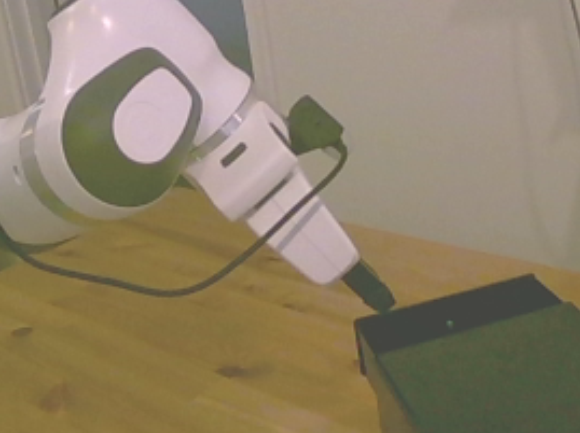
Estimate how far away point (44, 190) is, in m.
0.523
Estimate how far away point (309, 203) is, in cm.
56.9
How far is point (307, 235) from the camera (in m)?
0.570
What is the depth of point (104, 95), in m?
0.513
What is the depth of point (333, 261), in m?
0.577
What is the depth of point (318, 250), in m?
0.573
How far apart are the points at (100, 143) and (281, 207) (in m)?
0.134
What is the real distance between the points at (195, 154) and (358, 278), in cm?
17.1
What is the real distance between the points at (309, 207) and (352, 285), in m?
0.125
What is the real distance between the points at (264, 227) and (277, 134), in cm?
6.4
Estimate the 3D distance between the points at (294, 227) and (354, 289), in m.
0.126
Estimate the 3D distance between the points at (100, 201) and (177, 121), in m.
0.070
